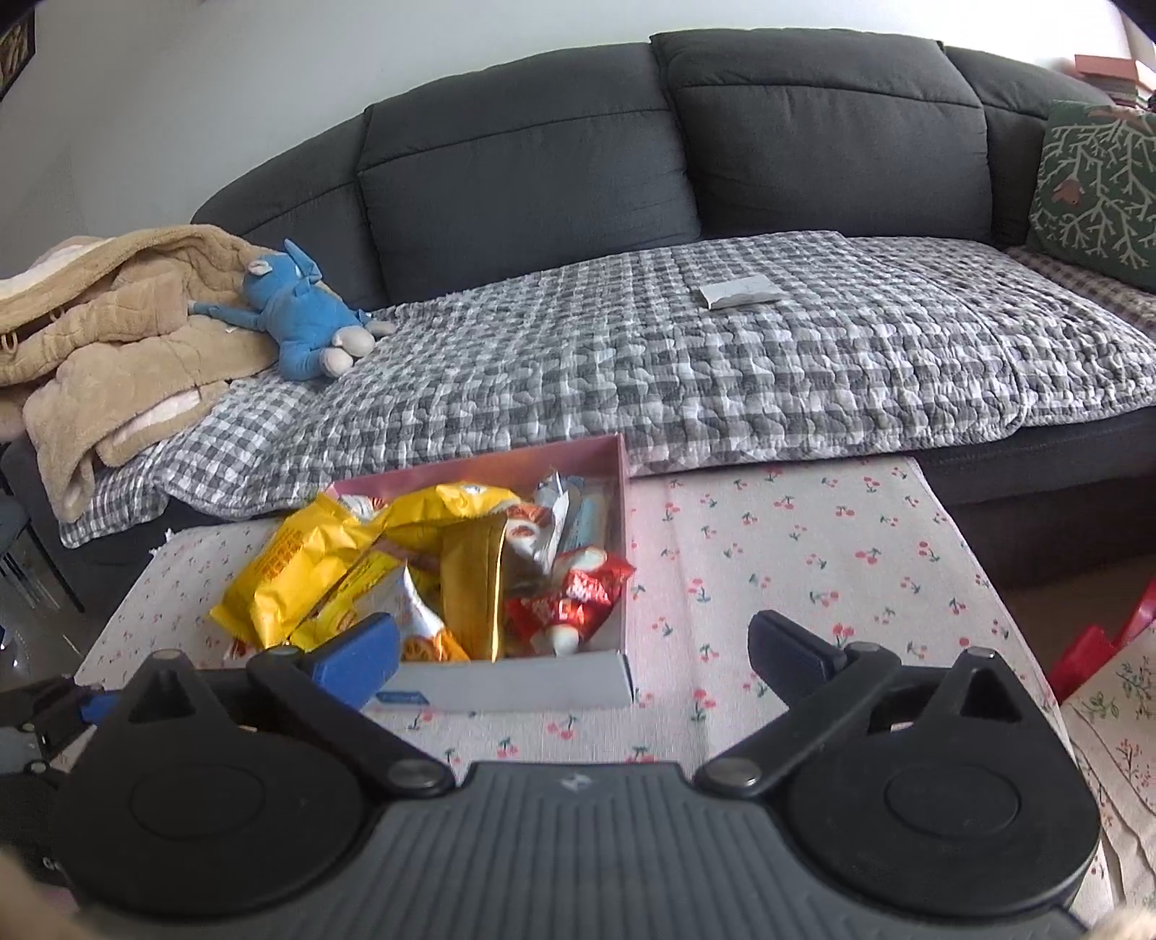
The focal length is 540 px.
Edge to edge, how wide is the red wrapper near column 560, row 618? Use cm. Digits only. 3.7
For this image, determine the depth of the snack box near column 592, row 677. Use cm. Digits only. 24.8
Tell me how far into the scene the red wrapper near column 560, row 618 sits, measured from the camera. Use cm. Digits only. 25.9
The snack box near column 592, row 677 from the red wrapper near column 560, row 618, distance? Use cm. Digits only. 3.3
